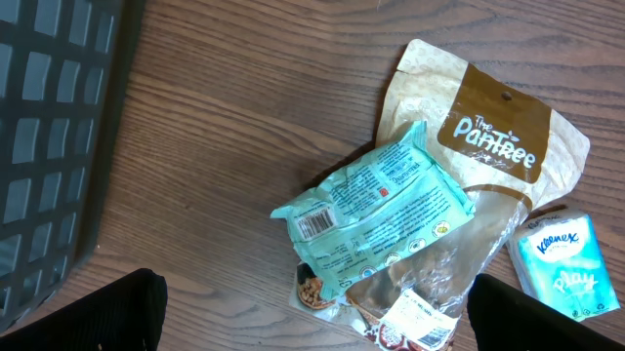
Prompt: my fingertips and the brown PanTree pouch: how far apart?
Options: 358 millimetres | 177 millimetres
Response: 177 millimetres

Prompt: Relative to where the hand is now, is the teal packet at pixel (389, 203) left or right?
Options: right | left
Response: right

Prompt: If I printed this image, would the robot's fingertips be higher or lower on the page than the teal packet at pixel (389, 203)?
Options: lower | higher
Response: lower

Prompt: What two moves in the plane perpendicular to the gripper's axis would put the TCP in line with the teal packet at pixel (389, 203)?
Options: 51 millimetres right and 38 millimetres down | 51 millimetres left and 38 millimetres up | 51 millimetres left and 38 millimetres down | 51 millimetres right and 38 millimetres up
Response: 51 millimetres right and 38 millimetres down

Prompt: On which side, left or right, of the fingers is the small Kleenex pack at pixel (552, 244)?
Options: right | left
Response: right

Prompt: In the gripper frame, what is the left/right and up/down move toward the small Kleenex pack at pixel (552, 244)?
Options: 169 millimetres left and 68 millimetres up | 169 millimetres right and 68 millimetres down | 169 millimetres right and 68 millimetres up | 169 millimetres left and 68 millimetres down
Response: 169 millimetres right and 68 millimetres down

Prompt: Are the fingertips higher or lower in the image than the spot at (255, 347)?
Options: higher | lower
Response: higher

